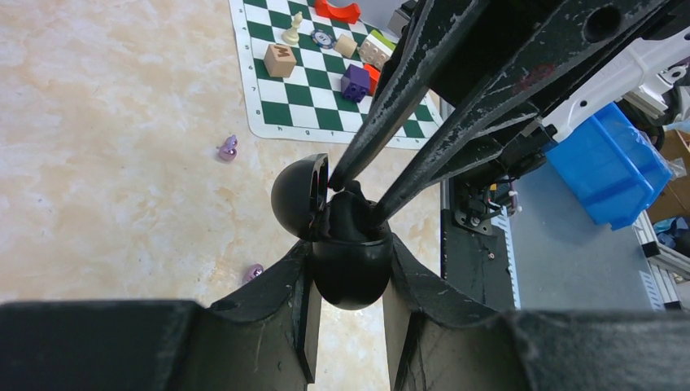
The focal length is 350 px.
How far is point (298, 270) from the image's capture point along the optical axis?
10.3 cm

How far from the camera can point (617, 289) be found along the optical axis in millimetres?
609

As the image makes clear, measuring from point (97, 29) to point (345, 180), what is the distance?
1.398 ft

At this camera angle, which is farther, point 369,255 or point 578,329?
point 369,255

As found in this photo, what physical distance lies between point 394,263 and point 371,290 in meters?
0.02

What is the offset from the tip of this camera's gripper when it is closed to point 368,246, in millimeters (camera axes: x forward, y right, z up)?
(-54, 5, 6)

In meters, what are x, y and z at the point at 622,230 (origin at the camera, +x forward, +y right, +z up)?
(0.719, 0.563, -0.073)

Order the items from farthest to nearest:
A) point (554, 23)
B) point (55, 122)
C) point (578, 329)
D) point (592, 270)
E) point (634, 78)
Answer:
1. point (592, 270)
2. point (634, 78)
3. point (55, 122)
4. point (554, 23)
5. point (578, 329)

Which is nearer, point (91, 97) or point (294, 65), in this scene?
point (91, 97)

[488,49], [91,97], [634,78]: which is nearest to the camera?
[488,49]

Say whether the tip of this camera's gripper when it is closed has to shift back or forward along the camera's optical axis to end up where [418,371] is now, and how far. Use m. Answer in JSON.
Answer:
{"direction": "back", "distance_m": 0.068}

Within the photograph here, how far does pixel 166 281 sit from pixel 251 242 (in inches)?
3.29

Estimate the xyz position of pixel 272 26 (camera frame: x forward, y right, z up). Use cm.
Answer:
(52.3, -11.6, 25.2)

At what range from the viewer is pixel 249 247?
1.145 feet

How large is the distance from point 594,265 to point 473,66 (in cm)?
62.8

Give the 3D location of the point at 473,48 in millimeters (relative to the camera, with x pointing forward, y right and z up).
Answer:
(136, 48, 57)

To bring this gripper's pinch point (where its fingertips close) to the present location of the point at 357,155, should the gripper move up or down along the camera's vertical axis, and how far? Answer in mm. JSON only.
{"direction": "up", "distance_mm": 33}

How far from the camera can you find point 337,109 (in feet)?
1.64

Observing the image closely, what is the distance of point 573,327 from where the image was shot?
0.113ft

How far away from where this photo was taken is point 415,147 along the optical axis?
54.4 centimetres

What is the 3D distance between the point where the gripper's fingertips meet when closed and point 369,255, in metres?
0.05

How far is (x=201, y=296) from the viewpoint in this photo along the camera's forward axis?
308 millimetres

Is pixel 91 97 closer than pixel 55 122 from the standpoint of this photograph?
No

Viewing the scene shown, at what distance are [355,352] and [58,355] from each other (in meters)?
0.35

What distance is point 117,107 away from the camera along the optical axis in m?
0.35

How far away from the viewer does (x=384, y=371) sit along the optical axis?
352 millimetres

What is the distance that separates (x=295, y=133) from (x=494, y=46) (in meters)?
0.34
